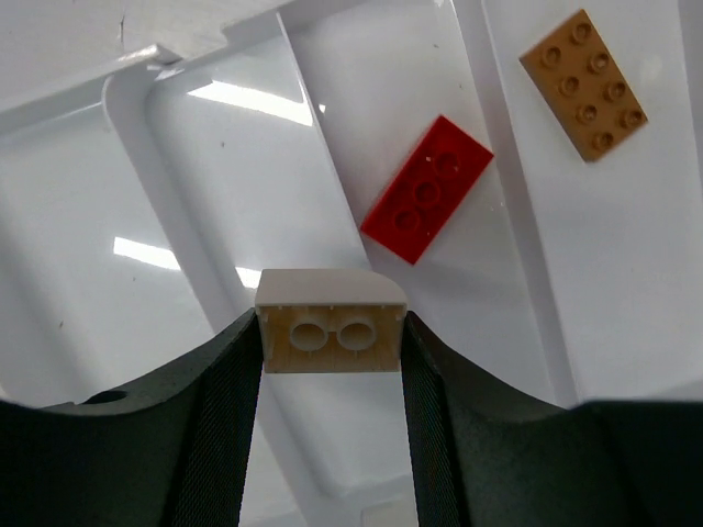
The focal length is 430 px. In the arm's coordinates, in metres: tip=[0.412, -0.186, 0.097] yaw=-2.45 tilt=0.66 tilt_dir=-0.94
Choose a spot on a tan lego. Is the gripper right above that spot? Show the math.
Tan lego: at (331, 321)
Where the gripper would land: (332, 317)
Gap right in the picture ≈ 0.000 m
Gap up in the picture ≈ 0.003 m
Picture right, in the arm's axes = (cos(yaw), sin(yaw)) = (cos(-2.45), sin(-2.45)) = (-0.770, -0.638)
Picture up, in the arm's axes = (-sin(yaw), cos(yaw)) = (0.638, -0.770)
Move = gap right · picture right + gap up · picture up = 0.000 · (-0.770, -0.638) + 0.003 · (0.638, -0.770) = (0.002, -0.002) m
New position = tip + move = (0.412, -0.186) + (0.002, -0.002) = (0.414, -0.188) m
Length of the move = √(0.002² + (-0.002)²) = 0.003 m
Lined up (within 0.02 m)? 0.003 < 0.02, so yes
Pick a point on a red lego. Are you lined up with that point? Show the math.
Red lego: at (427, 190)
Where the gripper would land: (332, 317)
Gap right in the picture ≈ 0.044 m
Gap up in the picture ≈ 0.040 m
Picture right, in the arm's axes = (cos(yaw), sin(yaw)) = (cos(-2.45), sin(-2.45)) = (-0.770, -0.638)
Picture up, in the arm's axes = (-sin(yaw), cos(yaw)) = (0.638, -0.770)
Move = gap right · picture right + gap up · picture up = 0.044 · (-0.770, -0.638) + 0.040 · (0.638, -0.770) = (-0.008, -0.059) m
New position = tip + move = (0.412, -0.186) + (-0.008, -0.059) = (0.404, -0.245) m
Length of the move = √((-0.008)² + (-0.059)²) = 0.060 m
Lined up (within 0.02 m)? 0.060 ≥ 0.02, so no
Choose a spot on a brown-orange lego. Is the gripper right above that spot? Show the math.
Brown-orange lego: at (582, 71)
Where the gripper would land: (332, 317)
Gap right in the picture ≈ 0.115 m
Gap up in the picture ≈ 0.095 m
Picture right, in the arm's axes = (cos(yaw), sin(yaw)) = (cos(-2.45), sin(-2.45)) = (-0.770, -0.638)
Picture up, in the arm's axes = (-sin(yaw), cos(yaw)) = (0.638, -0.770)
Move = gap right · picture right + gap up · picture up = 0.115 · (-0.770, -0.638) + 0.095 · (0.638, -0.770) = (-0.028, -0.147) m
New position = tip + move = (0.412, -0.186) + (-0.028, -0.147) = (0.384, -0.333) m
Length of the move = √((-0.028)² + (-0.147)²) = 0.150 m
Lined up (within 0.02 m)? 0.150 ≥ 0.02, so no
